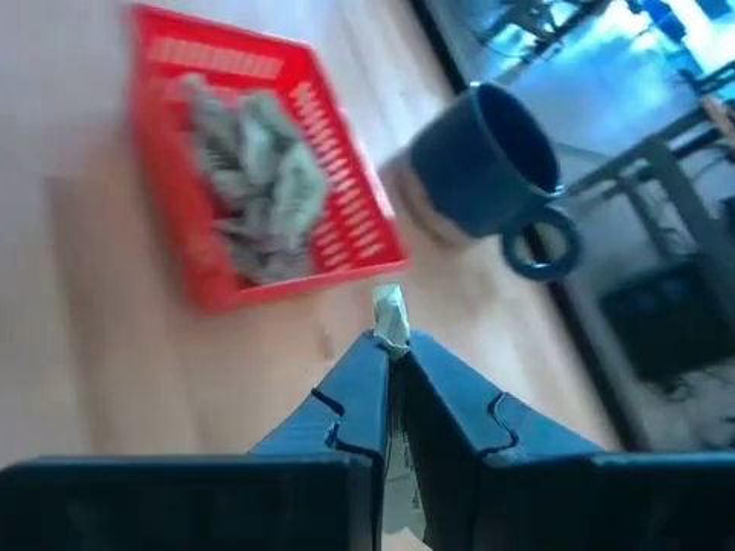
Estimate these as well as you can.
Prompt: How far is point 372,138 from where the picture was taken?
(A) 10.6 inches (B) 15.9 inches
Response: (B)

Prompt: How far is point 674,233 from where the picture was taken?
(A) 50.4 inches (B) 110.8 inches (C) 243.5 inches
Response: (B)

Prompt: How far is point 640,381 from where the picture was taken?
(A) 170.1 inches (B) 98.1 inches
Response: (B)

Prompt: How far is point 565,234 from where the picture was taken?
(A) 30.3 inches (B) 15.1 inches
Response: (B)

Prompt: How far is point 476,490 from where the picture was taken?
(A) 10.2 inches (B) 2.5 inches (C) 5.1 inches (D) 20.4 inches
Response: (B)

